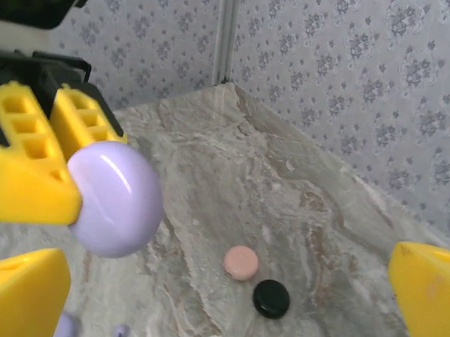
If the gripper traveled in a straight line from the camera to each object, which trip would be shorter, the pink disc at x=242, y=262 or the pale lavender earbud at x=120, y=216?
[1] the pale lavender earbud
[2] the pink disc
1
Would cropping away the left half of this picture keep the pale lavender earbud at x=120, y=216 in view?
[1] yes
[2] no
2
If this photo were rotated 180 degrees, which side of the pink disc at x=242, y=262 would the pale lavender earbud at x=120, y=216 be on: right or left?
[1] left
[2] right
2
